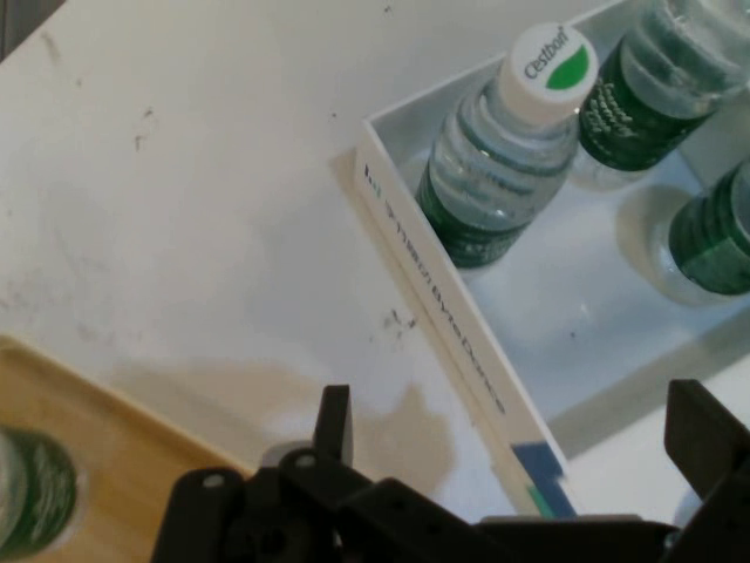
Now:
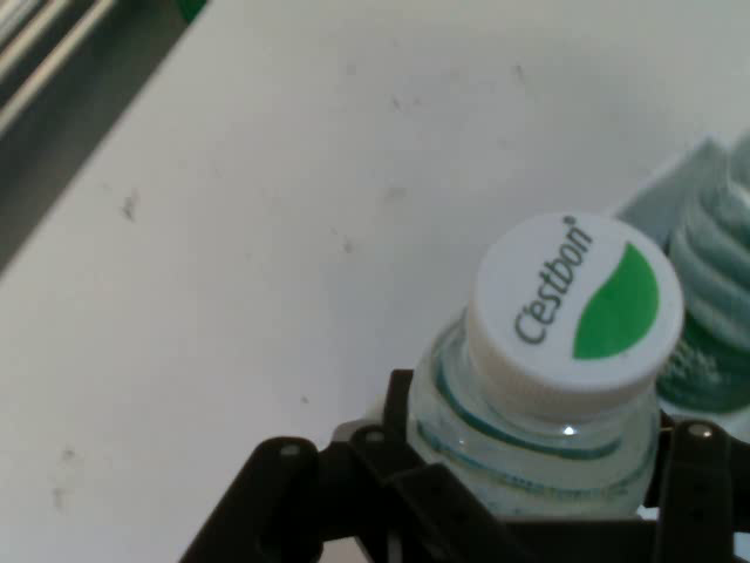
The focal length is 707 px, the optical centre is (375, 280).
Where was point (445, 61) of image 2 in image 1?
out of view
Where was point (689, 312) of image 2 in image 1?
[627, 81]
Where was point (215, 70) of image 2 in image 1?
out of view
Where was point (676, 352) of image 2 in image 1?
[610, 114]
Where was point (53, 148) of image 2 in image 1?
out of view
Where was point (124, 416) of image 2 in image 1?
[196, 98]
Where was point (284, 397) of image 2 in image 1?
[319, 111]
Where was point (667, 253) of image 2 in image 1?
[624, 41]
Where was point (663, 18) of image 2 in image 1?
out of view
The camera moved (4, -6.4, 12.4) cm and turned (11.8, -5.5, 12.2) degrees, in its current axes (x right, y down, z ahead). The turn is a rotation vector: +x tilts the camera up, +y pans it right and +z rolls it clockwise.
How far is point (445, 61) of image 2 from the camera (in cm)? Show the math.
Same point in image 1: out of view, so can't triangulate
Depth ≈ 41.5 cm
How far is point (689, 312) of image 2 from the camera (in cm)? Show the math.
Same point in image 1: (627, 81)
Lens distortion: small
Corrected for the turn = (627, 81) rotated by (-11.8, 5.5, -12.2) degrees = (660, 171)
Disparity in y = 171 - 312 = -141 px
Pixels from centre = 171 - 280 = -109 px
Depth = (focal length · move down - pixels from centre · move ahead) / disparity = (707 · (-6.4) - (-109) · 12.4) / (-141) = (-4524.8 - (-1351.6)) / (-141) = -3173.2 / (-141) = 22.5 cm
